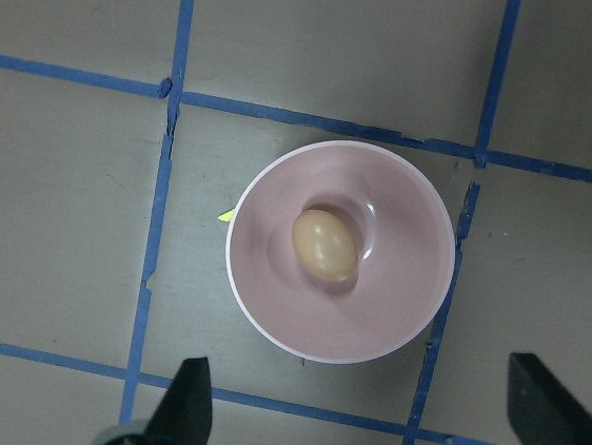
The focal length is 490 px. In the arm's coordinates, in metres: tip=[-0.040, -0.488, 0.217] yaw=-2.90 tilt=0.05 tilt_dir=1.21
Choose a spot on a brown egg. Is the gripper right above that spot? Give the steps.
Brown egg: at (326, 247)
Spot straight below the gripper: (342, 233)
Error right in the image ≈ -0.013 m
Error up in the image ≈ -0.009 m
Image right, in the arm's axes = (cos(yaw), sin(yaw)) = (cos(-2.90), sin(-2.90)) = (-0.971, -0.239)
Image up, in the arm's axes = (-sin(yaw), cos(yaw)) = (0.239, -0.971)
Move = error right × image right + error up × image up = -0.013 × (-0.971, -0.239) + (-0.009) × (0.239, -0.971) = (0.010, 0.012) m
Goal = tip + move = (-0.040, -0.488) + (0.010, 0.012) = (-0.030, -0.476) m
Distance to move = √(0.010² + 0.012²) = 0.016 m
Lined up (within 0.02 m)? 0.016 < 0.02, so yes
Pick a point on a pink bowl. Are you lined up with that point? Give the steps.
Pink bowl: at (360, 318)
Spot straight below the gripper: (342, 233)
Error right in the image ≈ 0.013 m
Error up in the image ≈ -0.065 m
Image right, in the arm's axes = (cos(yaw), sin(yaw)) = (cos(-2.90), sin(-2.90)) = (-0.971, -0.239)
Image up, in the arm's axes = (-sin(yaw), cos(yaw)) = (0.239, -0.971)
Move = error right × image right + error up × image up = 0.013 × (-0.971, -0.239) + (-0.065) × (0.239, -0.971) = (-0.028, 0.060) m
Goal = tip + move = (-0.040, -0.488) + (-0.028, 0.060) = (-0.068, -0.428) m
Distance to move = √((-0.028)² + 0.060²) = 0.066 m
Lined up (within 0.02 m)? 0.066 ≥ 0.02, so no
